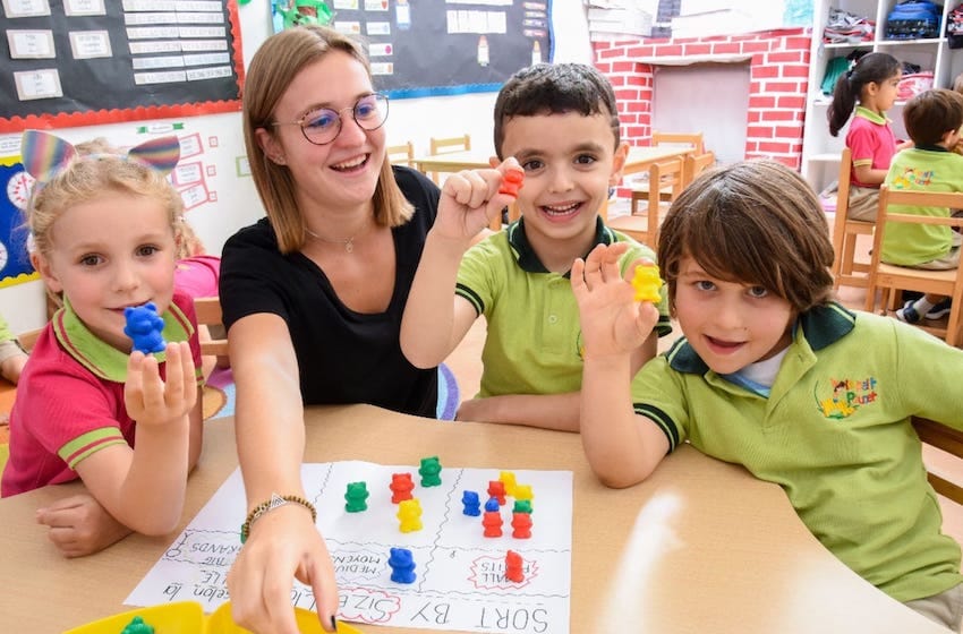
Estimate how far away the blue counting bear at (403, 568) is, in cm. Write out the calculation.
Edges: (401, 547), (401, 584)
True size ≈ 3.7 cm
Size in the image = 584 - 547 = 37 px
Focal length ≈ 740 px
Depth = focal length * true size / size in the image = 740 * 3.7 / 37 = 74.0 cm
